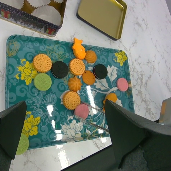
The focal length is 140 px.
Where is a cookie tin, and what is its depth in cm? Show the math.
Location: (24, 17)
Edges: (1, 18), (63, 18)
Apparent size = 63 - 1 = 62 px
Real size ≈ 15.3 cm
Distance from the camera = focal length * real size / apparent size = 140 * 15.3 / 62 = 34.5 cm
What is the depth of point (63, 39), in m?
0.401
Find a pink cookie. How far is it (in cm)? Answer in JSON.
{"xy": [82, 110], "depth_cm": 36.5}
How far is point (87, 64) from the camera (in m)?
0.414
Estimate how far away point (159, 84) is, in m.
0.539
